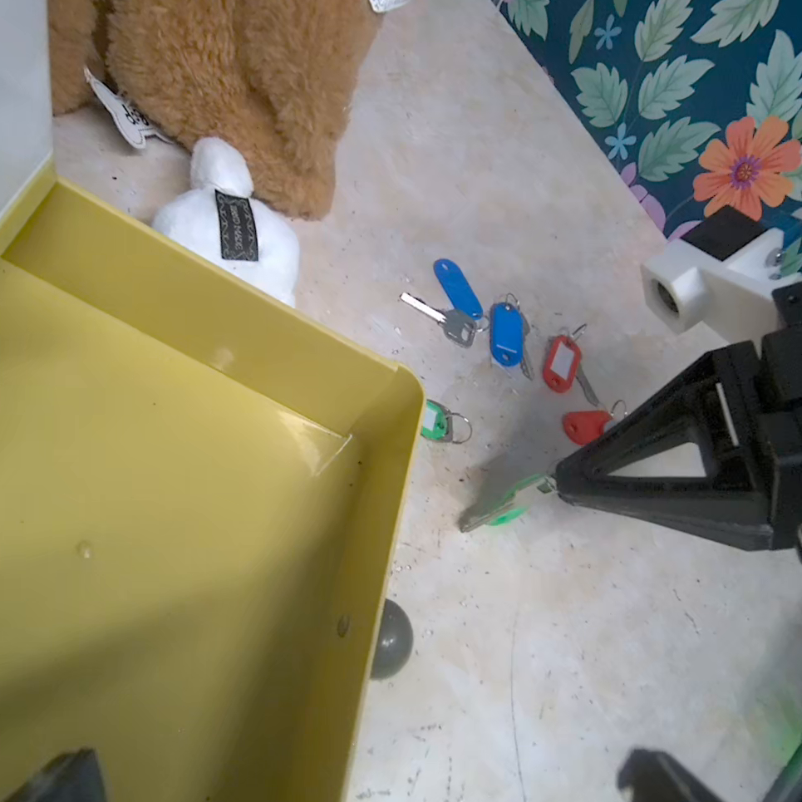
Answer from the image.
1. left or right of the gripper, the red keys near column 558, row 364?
right
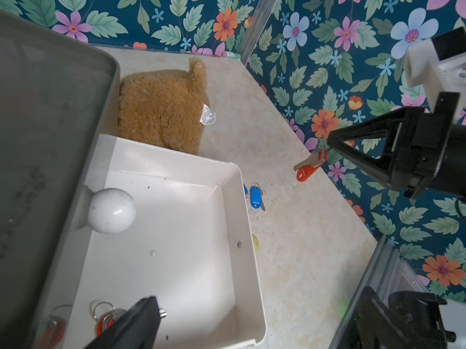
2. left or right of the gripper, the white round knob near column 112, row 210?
left
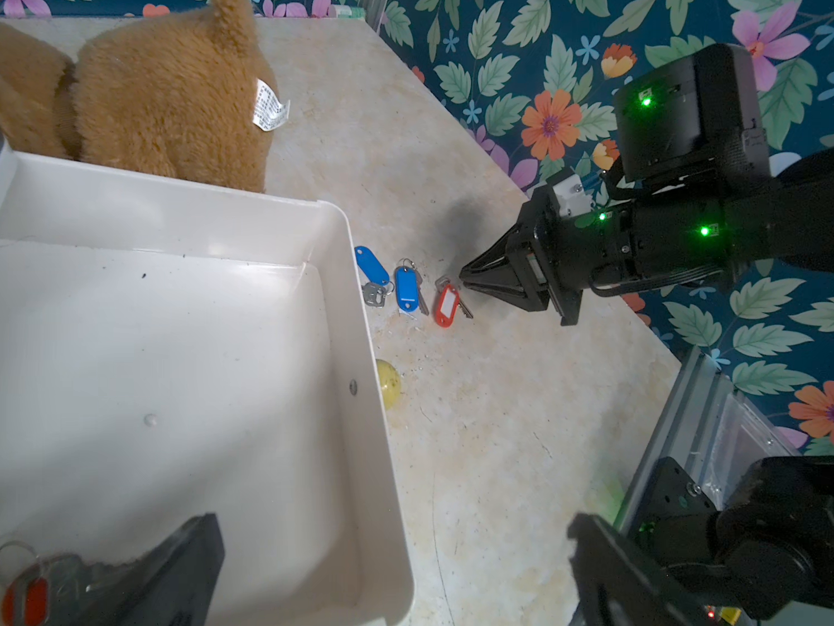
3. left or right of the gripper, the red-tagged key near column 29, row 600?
left
